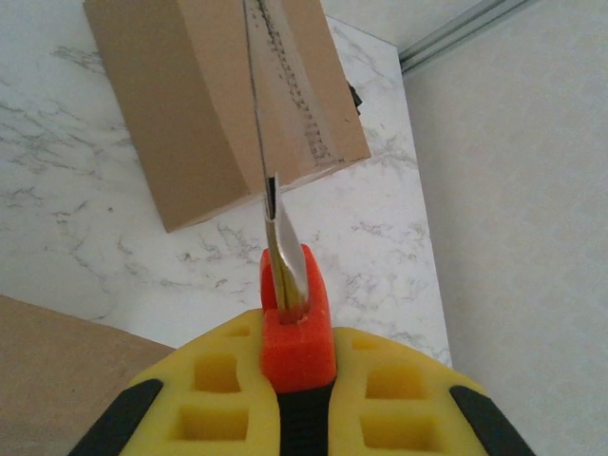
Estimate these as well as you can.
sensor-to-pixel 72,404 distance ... 16.0 cm
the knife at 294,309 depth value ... 7.0 cm
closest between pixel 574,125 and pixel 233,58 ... pixel 233,58
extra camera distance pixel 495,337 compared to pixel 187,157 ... 35.9 cm
